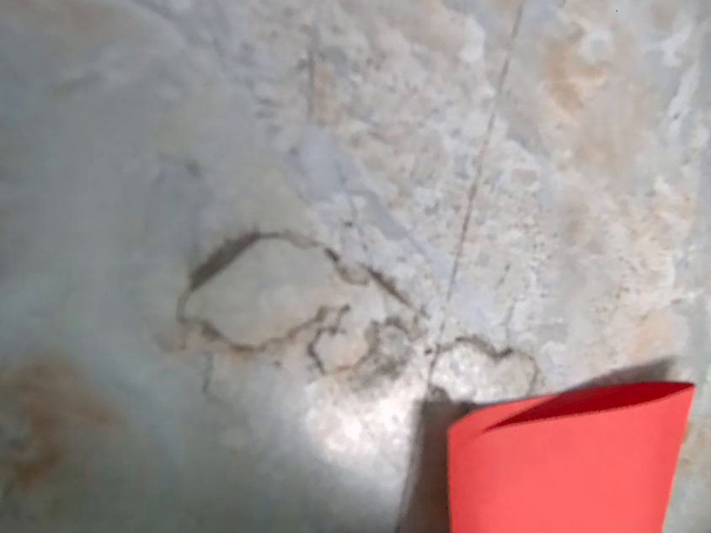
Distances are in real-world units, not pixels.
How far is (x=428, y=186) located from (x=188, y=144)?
3.0cm

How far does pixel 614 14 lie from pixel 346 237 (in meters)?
0.05

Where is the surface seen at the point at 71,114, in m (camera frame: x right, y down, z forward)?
(-0.027, -0.014, 0.062)

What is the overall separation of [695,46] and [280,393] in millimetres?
87

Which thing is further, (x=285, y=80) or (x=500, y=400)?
(x=500, y=400)

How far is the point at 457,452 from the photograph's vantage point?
0.09 metres

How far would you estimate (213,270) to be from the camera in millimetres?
69

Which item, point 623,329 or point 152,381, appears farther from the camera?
point 623,329

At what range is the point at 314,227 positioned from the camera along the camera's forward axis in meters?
0.07

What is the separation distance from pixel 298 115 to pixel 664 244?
7.1cm

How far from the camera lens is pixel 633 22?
0.09 metres

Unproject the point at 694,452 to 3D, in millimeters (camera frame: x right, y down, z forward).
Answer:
(78, 40, 116)

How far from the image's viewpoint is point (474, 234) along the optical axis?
0.270 ft

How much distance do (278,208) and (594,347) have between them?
0.06 metres

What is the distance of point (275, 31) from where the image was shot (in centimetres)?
6.8

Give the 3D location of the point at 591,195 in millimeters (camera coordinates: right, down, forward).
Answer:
(39, -11, 89)

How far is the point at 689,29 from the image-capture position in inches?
3.57

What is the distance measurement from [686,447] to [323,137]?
0.339 feet

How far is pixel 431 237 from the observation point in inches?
3.13

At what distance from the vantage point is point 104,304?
2.60 inches
